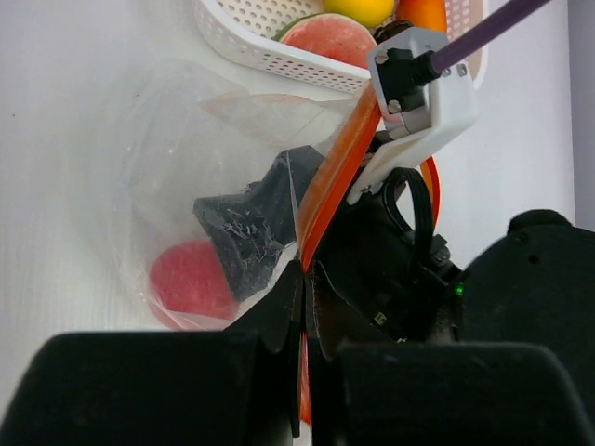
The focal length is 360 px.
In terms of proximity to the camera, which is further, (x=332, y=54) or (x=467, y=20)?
(x=467, y=20)

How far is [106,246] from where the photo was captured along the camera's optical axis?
312 millimetres

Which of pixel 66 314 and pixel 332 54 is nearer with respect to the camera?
pixel 66 314

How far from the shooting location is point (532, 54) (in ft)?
2.040

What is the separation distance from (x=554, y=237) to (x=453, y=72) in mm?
81

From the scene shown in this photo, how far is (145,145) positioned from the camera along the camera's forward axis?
33.0 cm

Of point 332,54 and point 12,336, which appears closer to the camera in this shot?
point 12,336

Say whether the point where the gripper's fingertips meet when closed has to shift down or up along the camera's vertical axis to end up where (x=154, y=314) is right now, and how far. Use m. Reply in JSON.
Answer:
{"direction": "down", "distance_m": 0.062}

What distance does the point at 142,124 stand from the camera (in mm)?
330

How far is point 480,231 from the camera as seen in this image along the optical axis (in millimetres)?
533

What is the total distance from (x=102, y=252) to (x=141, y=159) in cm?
8.9

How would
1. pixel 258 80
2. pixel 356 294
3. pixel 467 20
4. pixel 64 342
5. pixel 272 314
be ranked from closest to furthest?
pixel 64 342 < pixel 272 314 < pixel 356 294 < pixel 258 80 < pixel 467 20

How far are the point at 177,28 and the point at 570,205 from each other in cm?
69.7

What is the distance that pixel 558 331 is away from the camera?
0.303 feet

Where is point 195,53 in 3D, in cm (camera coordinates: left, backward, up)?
(10.5, -35.6, 16.8)

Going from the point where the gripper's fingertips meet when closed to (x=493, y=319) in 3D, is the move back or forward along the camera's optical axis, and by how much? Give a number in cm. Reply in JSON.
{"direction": "back", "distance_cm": 5.0}

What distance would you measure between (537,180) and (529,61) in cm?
20.6

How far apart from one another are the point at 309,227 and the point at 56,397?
10.7 centimetres

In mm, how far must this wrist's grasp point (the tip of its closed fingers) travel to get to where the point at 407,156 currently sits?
65

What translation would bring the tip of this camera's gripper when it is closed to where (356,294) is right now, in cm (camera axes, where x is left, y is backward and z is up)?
(-2.5, -2.4, -1.4)

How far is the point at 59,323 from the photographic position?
0.965 ft

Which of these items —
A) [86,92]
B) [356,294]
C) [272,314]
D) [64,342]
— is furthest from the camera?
[86,92]

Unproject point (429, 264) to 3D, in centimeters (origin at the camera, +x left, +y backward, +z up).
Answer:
(-5.9, -16.8, -1.9)

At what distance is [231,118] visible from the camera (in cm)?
36.6

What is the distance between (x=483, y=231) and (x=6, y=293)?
56.5cm

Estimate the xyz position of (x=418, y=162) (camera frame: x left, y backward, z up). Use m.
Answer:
(-0.051, -0.160, 0.027)

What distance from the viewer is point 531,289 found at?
0.098 meters
